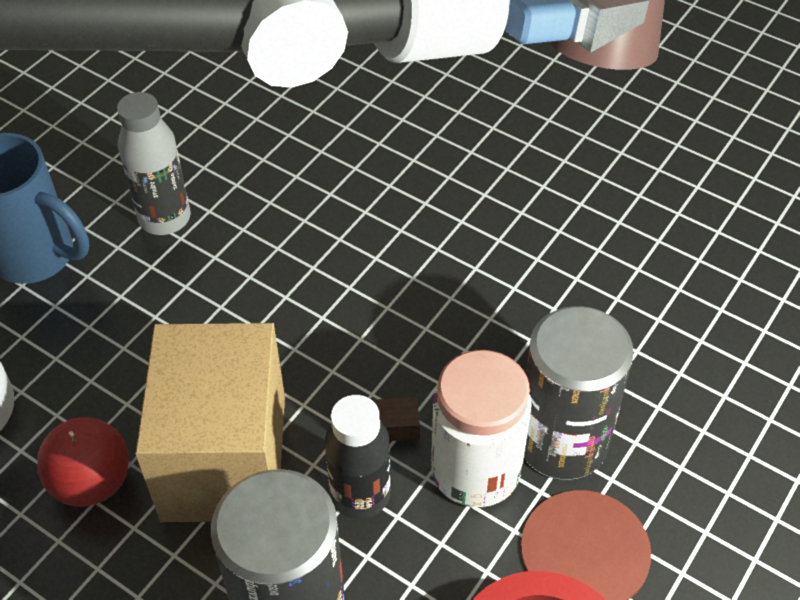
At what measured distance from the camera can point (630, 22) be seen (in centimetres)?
75.1

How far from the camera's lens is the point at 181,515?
803 millimetres

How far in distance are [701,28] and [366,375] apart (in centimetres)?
50.5

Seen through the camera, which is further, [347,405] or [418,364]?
[418,364]

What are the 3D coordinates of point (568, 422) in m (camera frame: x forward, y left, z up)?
(0.766, -0.109, -0.080)

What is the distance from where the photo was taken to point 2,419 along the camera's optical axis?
849 mm

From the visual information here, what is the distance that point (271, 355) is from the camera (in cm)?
78.2

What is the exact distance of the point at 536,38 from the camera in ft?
2.367

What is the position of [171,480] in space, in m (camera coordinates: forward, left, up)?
(0.764, 0.148, -0.117)

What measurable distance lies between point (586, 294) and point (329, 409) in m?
0.225

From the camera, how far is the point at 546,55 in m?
1.102

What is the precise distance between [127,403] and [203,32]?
12.76 inches

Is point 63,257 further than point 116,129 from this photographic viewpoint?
No

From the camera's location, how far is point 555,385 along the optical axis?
2.430 feet

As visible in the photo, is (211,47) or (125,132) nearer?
(211,47)

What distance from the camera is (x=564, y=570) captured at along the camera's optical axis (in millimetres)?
784

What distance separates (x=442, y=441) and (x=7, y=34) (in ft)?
1.184

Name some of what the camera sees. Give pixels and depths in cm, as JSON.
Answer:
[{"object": "box", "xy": [208, 414], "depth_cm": 75.3}, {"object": "can", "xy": [575, 390], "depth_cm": 73.6}]
